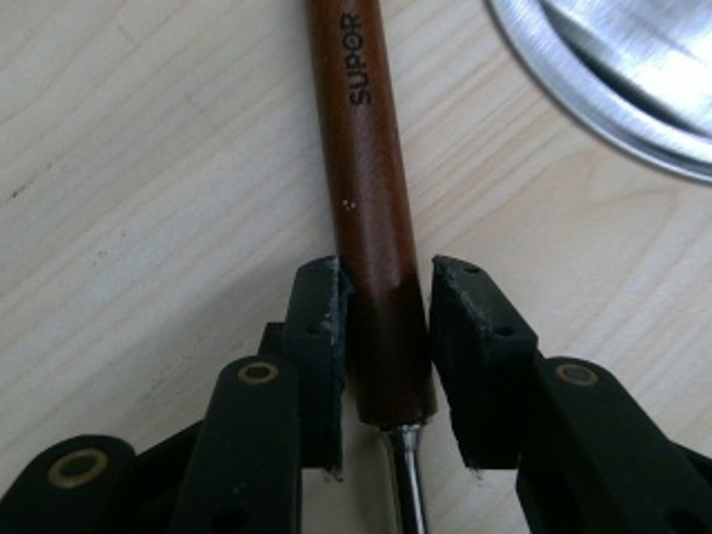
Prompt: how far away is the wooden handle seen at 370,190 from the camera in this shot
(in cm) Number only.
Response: 9.3

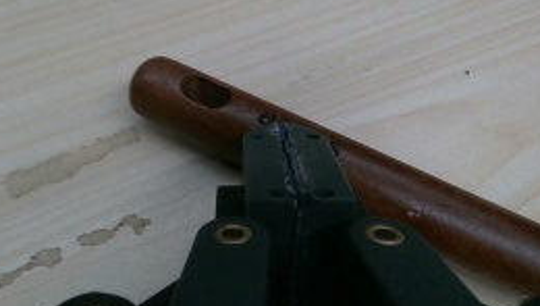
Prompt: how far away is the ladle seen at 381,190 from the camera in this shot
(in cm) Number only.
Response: 10.4

